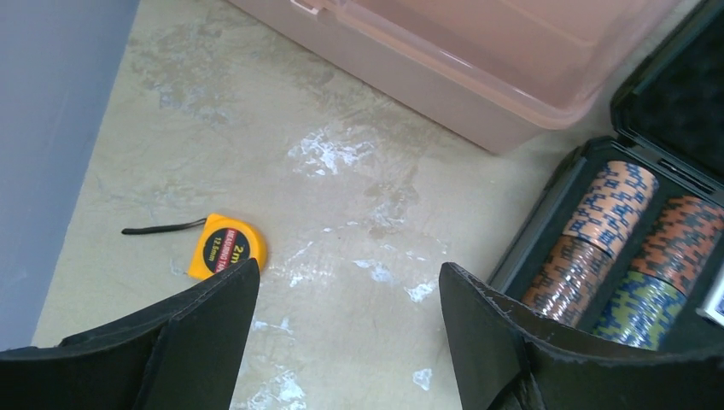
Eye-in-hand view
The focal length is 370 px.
1. would 40mm of forward travel leave the gripper short of the small yellow tape measure located at x=230, y=243
yes
2. Give the along-axis distance from the fingertip plane to the case lid located at x=667, y=104. Use a full sentence.
In the pointing direction, the distance still to close between the jaws and the case lid located at x=667, y=104 is 153mm.
3. Camera view: the small yellow tape measure located at x=230, y=243 left or right of the gripper? Use a full sentence.
The small yellow tape measure located at x=230, y=243 is positioned to the gripper's left.
4. Do we move right or left to line up with the case lid located at x=667, y=104? Use a full sentence.
The case lid located at x=667, y=104 lies to the gripper's right.
